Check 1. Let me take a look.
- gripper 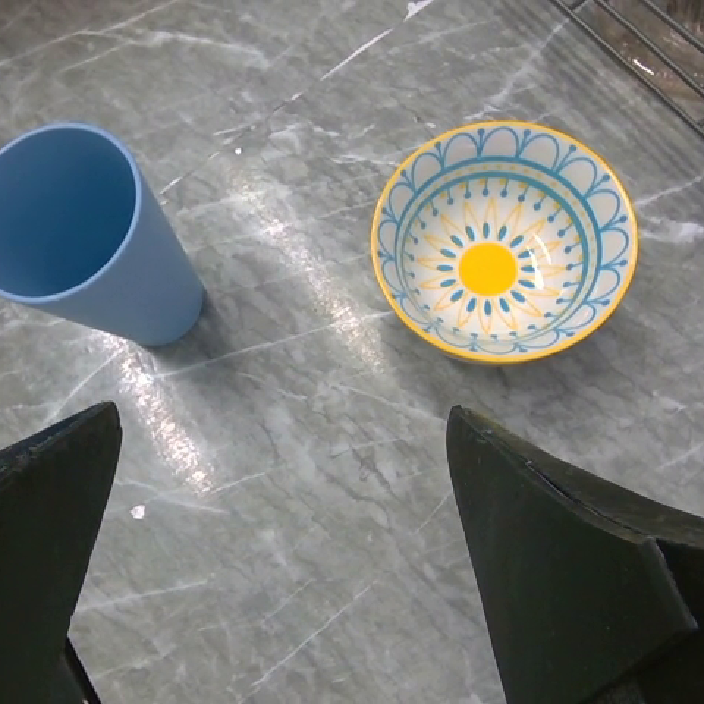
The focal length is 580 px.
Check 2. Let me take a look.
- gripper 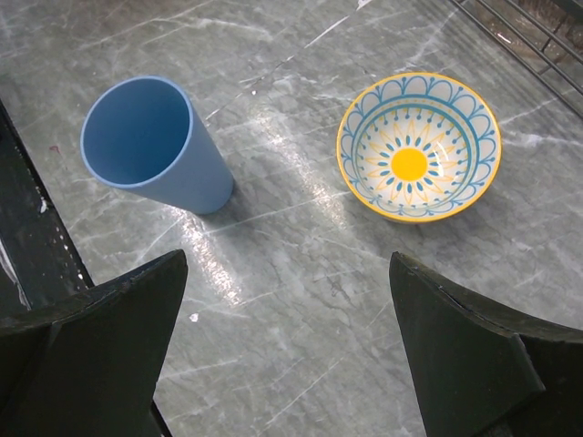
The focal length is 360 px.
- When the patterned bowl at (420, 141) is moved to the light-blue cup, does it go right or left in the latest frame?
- left
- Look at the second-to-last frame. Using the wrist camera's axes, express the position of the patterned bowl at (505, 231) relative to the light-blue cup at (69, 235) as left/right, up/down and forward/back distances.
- right by 24.2 centimeters, up by 0.2 centimeters, back by 0.3 centimeters
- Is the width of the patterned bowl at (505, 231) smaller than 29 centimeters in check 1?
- yes
